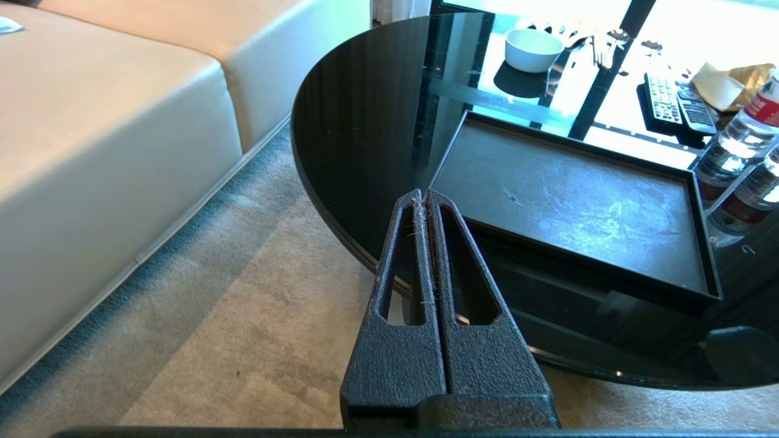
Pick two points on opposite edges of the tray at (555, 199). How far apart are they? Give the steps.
Real size ≈ 35.4 cm
Edges: (441, 164), (710, 248)
Size in pixels = √((710 - 441)² + (248 - 164)²) = 282 px
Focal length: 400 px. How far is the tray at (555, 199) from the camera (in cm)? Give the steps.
Depth = focal length × real size / size in pixels = 400 × 35.4 / 282 = 50.2 cm
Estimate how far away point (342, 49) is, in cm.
80.1
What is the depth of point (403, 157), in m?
0.59
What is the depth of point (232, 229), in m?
1.06
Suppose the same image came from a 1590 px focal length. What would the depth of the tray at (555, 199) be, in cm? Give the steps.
Depth = focal length × real size / size in pixels = 1590 × 35.4 / 282 = 199.6 cm
